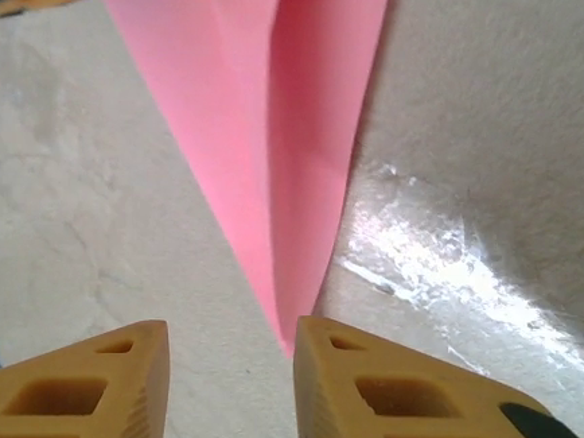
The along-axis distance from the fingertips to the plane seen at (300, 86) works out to 5.4cm.
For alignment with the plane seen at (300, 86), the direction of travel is right.
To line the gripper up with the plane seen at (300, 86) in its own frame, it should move 1.6cm to the right and 2.8cm up.
